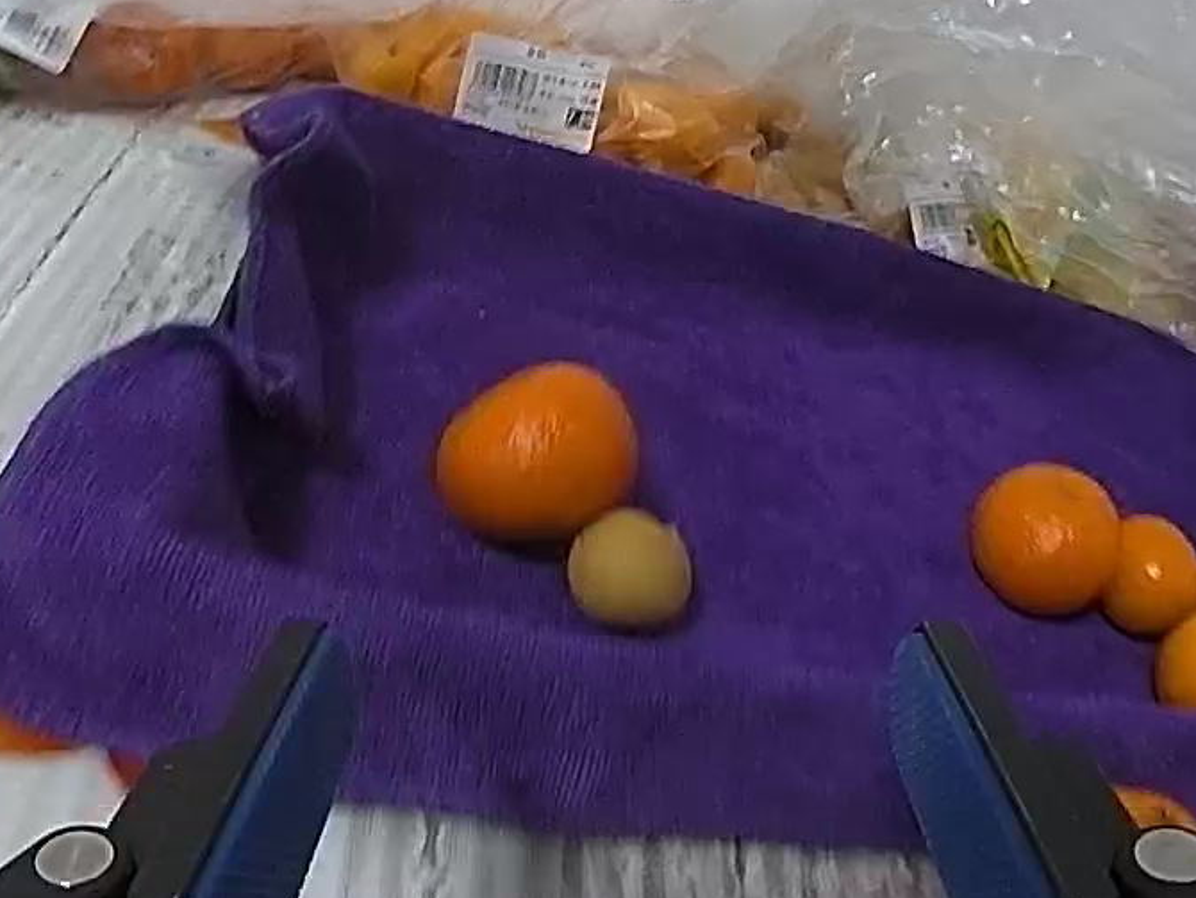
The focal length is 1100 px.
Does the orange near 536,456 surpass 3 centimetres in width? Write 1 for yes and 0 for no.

1

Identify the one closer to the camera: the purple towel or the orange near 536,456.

The orange

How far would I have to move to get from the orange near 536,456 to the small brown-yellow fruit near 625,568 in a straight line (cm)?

2.9 centimetres

